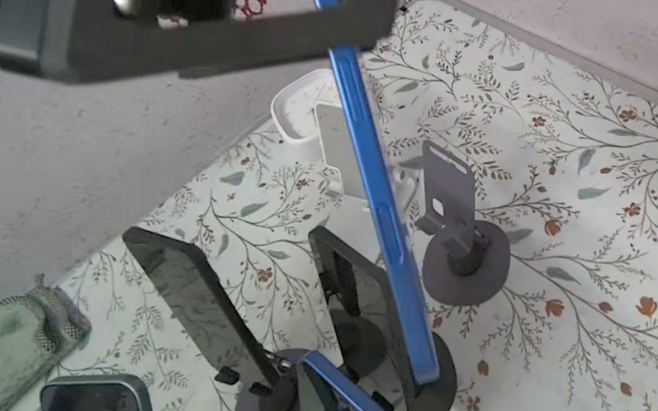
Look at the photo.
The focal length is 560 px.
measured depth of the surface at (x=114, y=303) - 674 millimetres
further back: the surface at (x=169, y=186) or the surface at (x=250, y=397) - The surface at (x=169, y=186)
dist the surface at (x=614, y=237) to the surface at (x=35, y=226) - 661 millimetres
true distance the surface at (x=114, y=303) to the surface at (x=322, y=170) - 249 millimetres
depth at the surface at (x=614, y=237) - 456 millimetres
